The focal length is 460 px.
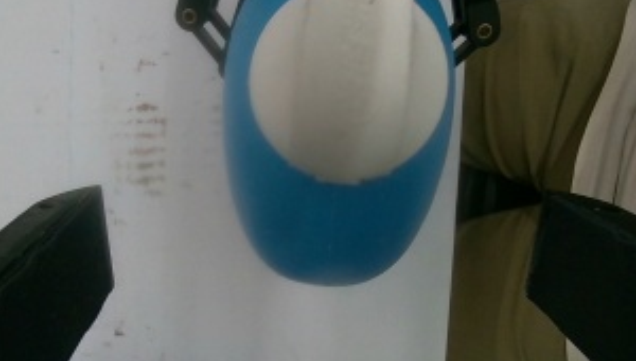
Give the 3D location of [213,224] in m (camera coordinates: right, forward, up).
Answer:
(-0.082, 0.352, -0.034)

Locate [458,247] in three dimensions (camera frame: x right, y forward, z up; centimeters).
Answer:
(14.9, 51.0, -7.1)

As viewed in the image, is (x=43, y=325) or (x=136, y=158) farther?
(x=136, y=158)

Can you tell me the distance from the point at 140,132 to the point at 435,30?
30.4 centimetres

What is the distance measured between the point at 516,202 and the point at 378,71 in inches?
20.12

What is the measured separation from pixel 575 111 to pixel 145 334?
1.371 ft

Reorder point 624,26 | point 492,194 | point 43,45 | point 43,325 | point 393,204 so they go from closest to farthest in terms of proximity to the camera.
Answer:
1. point 43,325
2. point 393,204
3. point 43,45
4. point 624,26
5. point 492,194

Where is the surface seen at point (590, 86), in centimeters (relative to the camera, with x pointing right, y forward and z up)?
(23.6, 42.4, 8.3)

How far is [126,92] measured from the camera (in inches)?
13.50

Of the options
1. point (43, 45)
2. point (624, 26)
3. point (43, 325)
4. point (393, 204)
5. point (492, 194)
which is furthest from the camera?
point (492, 194)

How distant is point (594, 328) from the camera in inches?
3.25

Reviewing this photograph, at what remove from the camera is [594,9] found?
42.9 centimetres

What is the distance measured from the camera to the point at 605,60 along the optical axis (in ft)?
1.377

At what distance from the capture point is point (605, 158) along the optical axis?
0.413 meters

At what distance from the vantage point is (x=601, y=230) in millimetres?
80

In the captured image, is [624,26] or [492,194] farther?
[492,194]

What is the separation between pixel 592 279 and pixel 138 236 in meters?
0.328

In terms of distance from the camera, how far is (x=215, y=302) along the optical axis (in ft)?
1.169

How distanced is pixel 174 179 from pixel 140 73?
0.086m

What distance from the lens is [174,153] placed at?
13.68 inches

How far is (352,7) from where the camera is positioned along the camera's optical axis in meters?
0.075

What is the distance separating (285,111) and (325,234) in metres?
0.033

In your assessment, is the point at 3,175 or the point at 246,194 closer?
the point at 246,194
